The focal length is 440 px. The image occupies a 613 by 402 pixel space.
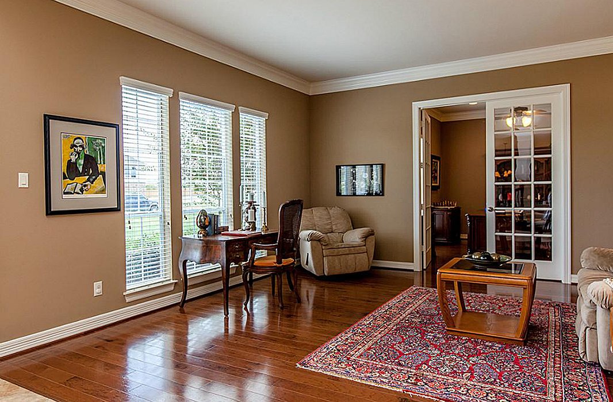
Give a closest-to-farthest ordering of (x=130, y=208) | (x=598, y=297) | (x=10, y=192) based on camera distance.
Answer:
(x=598, y=297) < (x=10, y=192) < (x=130, y=208)

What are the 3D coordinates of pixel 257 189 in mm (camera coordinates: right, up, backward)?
(-690, 165, -6148)

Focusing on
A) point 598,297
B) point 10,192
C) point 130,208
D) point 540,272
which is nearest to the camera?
point 598,297

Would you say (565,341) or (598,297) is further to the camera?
(565,341)

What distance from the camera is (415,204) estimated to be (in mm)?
6488

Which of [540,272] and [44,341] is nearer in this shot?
[44,341]

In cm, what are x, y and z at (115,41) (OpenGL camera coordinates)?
(-179, 151, -412)

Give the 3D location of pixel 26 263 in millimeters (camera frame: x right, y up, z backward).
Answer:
(-2195, -489, -3430)

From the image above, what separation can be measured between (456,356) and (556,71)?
418cm

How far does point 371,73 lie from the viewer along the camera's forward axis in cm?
662

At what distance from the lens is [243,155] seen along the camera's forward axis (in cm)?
586

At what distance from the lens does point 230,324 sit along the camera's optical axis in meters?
4.04

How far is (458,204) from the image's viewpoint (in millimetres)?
10406

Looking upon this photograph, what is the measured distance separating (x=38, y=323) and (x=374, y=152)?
16.2 ft

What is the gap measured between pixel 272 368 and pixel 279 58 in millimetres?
4179

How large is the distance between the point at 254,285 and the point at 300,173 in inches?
87.7

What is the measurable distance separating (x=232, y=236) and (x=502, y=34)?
378cm

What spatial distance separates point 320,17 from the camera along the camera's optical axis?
14.6 feet

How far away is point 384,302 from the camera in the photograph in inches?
185

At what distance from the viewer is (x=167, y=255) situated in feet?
15.4

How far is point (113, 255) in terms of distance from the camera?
162 inches

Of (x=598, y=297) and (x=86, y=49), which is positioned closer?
(x=598, y=297)

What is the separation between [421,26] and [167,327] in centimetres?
401
